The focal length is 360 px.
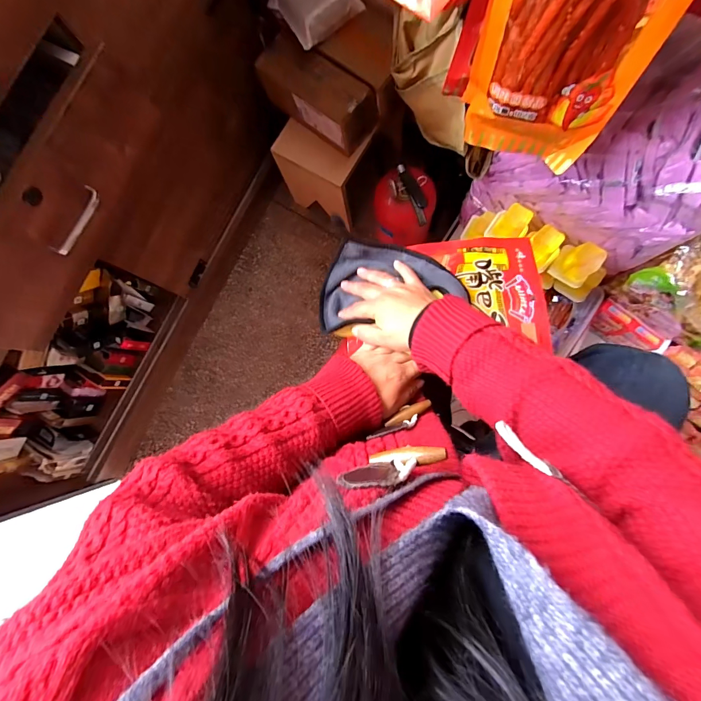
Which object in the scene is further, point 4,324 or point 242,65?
point 242,65

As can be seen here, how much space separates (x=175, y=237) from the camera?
0.848 meters

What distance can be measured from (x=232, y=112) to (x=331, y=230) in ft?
1.236

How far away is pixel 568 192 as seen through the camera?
58.9cm

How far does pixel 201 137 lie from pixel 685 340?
1.088m

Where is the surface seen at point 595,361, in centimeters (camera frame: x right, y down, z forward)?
(35.4, 1.6, 52.6)

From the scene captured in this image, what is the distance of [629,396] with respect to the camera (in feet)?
1.523

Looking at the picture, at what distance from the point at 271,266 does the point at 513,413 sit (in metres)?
0.916

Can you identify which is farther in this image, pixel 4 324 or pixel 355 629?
pixel 4 324

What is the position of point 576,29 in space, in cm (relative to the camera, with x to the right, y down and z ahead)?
(20.9, -29.6, 33.6)

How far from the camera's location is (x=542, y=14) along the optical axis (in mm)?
336

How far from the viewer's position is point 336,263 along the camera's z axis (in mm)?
505

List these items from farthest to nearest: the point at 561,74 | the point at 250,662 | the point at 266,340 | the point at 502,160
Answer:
the point at 266,340 > the point at 502,160 > the point at 561,74 > the point at 250,662

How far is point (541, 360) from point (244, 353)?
87.3cm

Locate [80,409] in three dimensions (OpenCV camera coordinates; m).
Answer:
(-0.672, 0.146, 0.907)

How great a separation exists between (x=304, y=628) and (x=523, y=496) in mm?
138

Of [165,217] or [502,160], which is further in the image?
[165,217]

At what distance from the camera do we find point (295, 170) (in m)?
0.900

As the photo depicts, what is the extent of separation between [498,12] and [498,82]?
0.214ft

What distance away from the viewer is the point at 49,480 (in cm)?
85.9

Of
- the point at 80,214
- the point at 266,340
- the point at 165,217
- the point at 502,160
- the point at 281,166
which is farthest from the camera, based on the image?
the point at 266,340

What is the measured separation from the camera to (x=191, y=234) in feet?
2.915

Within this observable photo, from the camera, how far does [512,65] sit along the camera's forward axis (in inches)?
15.27
